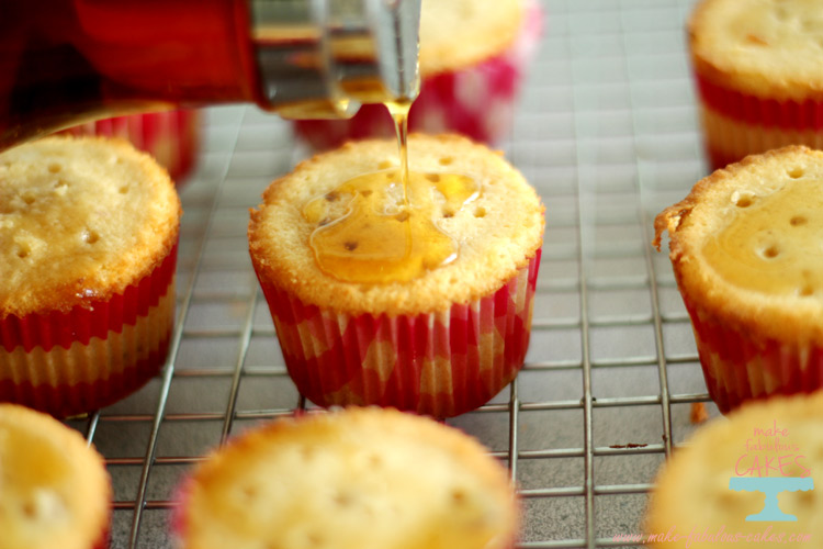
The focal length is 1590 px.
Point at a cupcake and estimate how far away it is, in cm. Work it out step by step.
Pixel: (401, 273)
Opposite edges: (251, 258), (532, 284)
Size in the image = √((532 - 251)² + (284 - 258)²) = 282 px
True size ≈ 6.7 cm
Distance = focal length × true size / size in the image = 1590 × 6.7 / 282 = 37.8 cm
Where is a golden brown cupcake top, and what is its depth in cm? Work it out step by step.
Pixel: (471, 225)
Opposite edges: (249, 236), (541, 216)
Size in the image = √((541 - 249)² + (236 - 216)²) = 293 px
True size ≈ 7.0 cm
Distance = focal length × true size / size in the image = 1590 × 7.0 / 293 = 38.0 cm
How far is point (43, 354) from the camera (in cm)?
37.9
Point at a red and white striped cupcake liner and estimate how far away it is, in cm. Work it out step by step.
Pixel: (407, 349)
Opposite edges: (284, 358), (528, 343)
Size in the image = √((528 - 284)² + (358 - 343)²) = 244 px
True size ≈ 5.8 cm
Distance = focal length × true size / size in the image = 1590 × 5.8 / 244 = 37.8 cm
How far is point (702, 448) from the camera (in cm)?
32.5
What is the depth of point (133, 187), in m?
0.398
